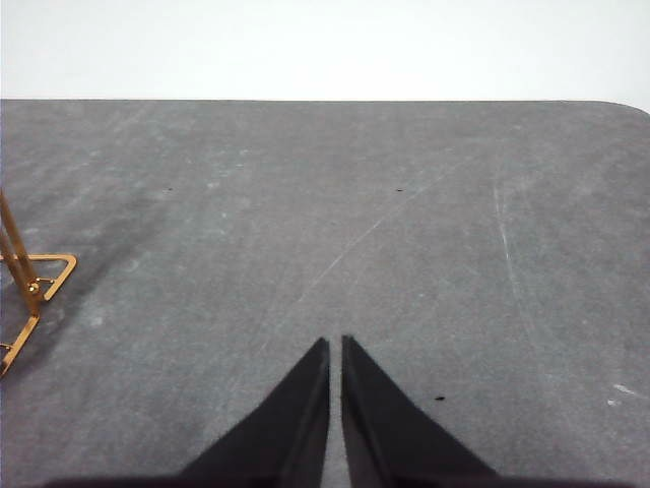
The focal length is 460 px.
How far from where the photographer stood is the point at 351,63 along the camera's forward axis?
657mm

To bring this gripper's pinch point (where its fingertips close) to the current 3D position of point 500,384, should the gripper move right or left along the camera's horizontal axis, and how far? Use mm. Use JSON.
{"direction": "right", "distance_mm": 92}

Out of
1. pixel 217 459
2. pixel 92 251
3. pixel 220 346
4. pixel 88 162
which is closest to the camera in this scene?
pixel 217 459

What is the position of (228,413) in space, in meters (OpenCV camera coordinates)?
(-0.055, 0.089, 0.240)

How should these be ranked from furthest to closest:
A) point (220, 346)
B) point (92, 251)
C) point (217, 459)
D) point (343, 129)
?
point (343, 129), point (92, 251), point (220, 346), point (217, 459)

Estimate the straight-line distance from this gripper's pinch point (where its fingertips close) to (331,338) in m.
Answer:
0.164

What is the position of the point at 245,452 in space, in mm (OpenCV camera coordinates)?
(-14, 33, 72)

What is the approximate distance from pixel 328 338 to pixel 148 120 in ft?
1.517

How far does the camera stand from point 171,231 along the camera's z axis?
38.6 centimetres

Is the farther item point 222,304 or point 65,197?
point 65,197

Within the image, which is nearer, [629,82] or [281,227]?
[281,227]

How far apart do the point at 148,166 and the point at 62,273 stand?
191 mm

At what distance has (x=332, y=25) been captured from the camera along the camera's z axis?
2.069ft

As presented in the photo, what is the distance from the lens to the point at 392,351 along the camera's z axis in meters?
0.276

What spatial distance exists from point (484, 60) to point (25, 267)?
2.010 ft

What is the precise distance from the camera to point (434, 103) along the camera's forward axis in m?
0.682

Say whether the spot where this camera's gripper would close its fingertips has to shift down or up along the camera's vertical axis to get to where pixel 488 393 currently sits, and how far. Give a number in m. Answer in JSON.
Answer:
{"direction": "down", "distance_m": 0.053}

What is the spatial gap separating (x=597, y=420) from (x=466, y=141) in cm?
38.2

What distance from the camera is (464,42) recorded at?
2.101 feet

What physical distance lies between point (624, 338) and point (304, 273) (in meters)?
0.212

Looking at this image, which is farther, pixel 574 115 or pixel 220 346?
pixel 574 115

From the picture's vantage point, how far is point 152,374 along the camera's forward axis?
0.261 metres

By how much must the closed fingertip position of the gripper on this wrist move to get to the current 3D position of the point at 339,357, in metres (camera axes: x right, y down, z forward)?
(0.003, 0.038, 0.148)

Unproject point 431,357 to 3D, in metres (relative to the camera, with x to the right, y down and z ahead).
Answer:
(0.058, 0.068, 0.272)

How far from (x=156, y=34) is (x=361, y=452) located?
2.250 ft

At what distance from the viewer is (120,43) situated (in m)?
0.645

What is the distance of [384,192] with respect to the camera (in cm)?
44.6
